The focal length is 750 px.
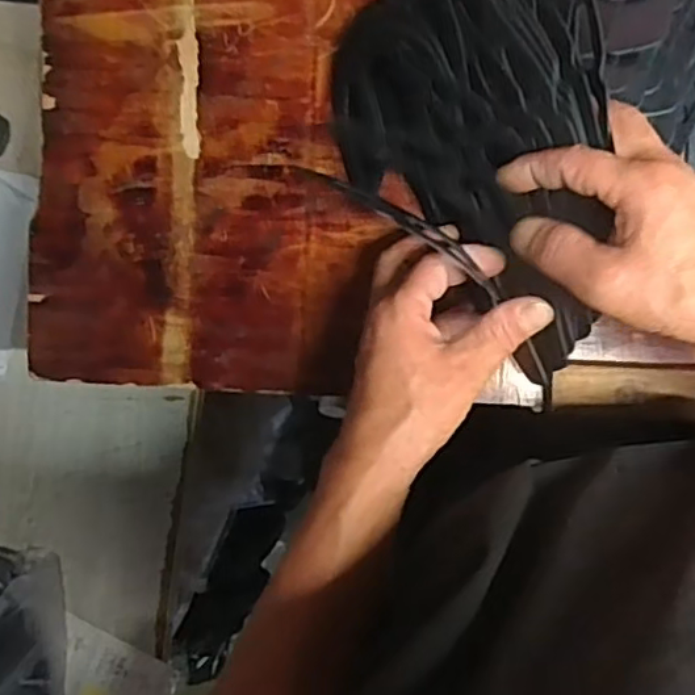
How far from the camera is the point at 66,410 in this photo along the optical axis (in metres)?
0.682

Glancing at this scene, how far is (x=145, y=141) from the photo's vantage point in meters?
0.518

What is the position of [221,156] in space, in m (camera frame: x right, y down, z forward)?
(-0.087, -0.131, 0.514)

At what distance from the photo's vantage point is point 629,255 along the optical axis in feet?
1.178

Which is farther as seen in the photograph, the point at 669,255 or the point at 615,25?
the point at 615,25

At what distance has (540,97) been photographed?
40.5 centimetres

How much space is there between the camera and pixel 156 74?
515 mm

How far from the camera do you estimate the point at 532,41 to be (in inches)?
16.00

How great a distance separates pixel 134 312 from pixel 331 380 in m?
0.148

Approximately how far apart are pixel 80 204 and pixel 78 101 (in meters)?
0.072

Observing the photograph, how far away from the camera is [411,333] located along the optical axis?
403 millimetres

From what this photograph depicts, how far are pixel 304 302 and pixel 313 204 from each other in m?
0.068

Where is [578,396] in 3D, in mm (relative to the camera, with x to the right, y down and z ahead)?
(146, 31, 476)

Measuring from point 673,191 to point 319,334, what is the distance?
24.3cm

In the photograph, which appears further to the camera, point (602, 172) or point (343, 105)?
point (343, 105)

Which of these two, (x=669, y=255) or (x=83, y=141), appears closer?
(x=669, y=255)

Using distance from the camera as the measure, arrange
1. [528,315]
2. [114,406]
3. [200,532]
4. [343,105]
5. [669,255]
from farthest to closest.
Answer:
[200,532], [114,406], [343,105], [528,315], [669,255]

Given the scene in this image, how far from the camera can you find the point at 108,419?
679mm

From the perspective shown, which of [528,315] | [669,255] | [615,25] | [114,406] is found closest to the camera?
[669,255]

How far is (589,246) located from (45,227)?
1.212ft

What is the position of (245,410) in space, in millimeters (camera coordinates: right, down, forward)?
(-150, 92, 1080)

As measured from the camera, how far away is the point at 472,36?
422 millimetres

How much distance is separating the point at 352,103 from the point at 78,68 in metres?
0.198
